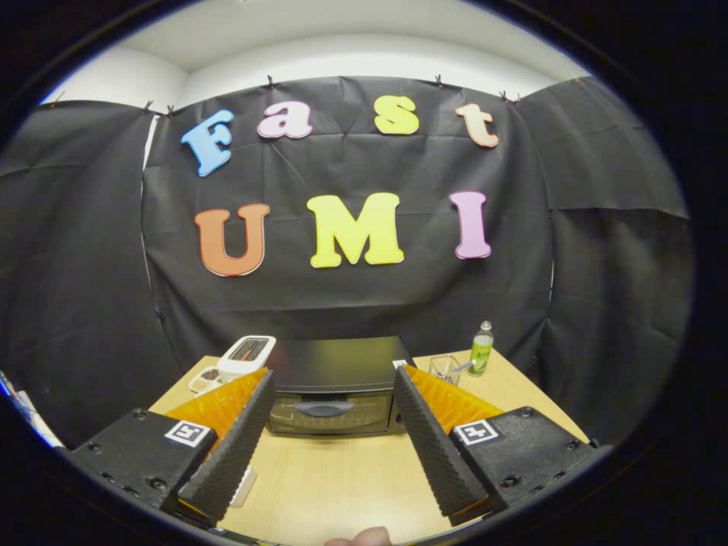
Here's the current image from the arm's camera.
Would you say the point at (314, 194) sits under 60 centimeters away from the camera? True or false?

false

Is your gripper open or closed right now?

It is open, with a wide gap between the two fingers.

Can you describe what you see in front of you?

There is a pale wooden table with a black toaster oven on it, a white container to the left and a glass and a green bottle to the right. Behind it hang black curtains with colourful letters spelling "Fast UMI". My two gripper fingers reach in from the lower left and right.

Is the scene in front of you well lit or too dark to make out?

It is well lit, although the corners outside the round fisheye view are black.

